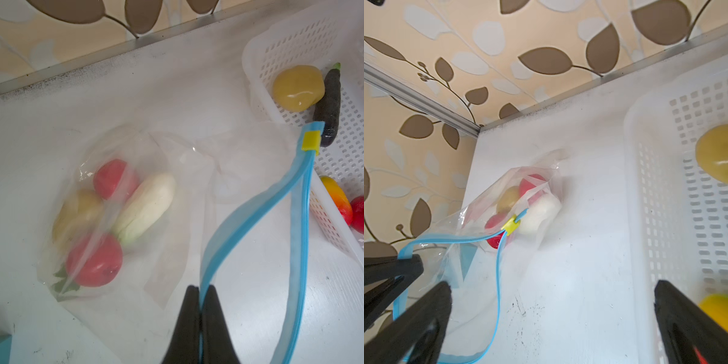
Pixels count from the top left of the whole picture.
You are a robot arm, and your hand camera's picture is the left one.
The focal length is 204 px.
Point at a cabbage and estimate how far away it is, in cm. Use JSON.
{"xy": [145, 208], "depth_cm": 28.3}
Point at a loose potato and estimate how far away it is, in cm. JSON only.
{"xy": [299, 86], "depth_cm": 31.9}
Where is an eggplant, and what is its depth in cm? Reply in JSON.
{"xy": [328, 104], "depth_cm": 33.6}
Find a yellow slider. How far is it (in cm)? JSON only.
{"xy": [311, 142], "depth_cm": 12.8}
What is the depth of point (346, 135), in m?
0.37
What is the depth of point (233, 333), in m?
0.31
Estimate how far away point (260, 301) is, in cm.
32.0
